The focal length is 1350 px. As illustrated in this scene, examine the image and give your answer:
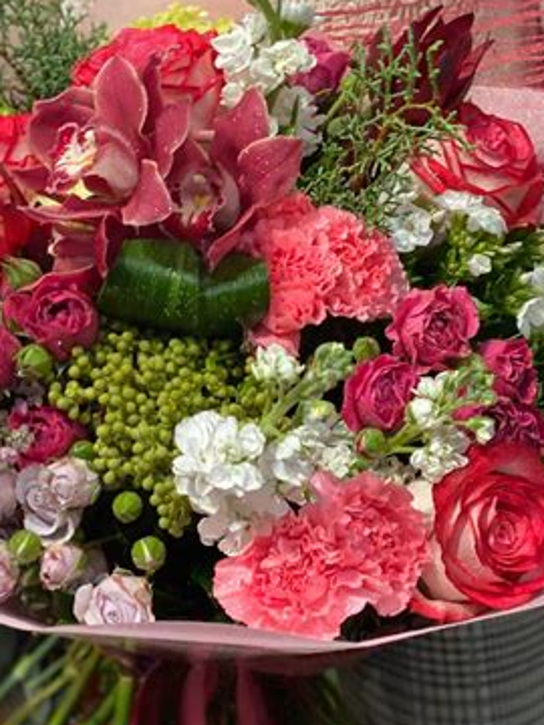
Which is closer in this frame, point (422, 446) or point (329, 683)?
point (422, 446)

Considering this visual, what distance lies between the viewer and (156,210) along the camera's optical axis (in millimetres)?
644

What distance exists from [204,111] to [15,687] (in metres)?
1.41

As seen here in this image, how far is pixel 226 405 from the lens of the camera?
26.3 inches

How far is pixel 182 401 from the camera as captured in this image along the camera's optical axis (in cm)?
67

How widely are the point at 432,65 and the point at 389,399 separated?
0.60 feet

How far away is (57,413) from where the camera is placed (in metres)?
0.69

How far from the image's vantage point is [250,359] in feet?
2.20

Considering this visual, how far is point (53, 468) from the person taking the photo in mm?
674

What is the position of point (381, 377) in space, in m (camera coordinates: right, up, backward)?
(0.05, -0.01, -0.66)

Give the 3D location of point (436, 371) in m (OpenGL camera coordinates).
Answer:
(0.08, 0.00, -0.67)

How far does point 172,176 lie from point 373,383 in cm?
14

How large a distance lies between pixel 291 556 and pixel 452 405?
0.11m

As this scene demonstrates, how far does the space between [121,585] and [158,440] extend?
77 millimetres

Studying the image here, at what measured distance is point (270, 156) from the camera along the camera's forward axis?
66 cm

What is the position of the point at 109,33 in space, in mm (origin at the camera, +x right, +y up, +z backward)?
(-107, 217, -882)

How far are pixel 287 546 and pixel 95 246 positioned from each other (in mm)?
175

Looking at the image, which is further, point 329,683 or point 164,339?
point 329,683

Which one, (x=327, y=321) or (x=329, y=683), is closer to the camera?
(x=327, y=321)

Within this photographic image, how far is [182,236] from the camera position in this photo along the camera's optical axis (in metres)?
0.67

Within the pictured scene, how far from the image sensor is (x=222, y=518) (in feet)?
2.18
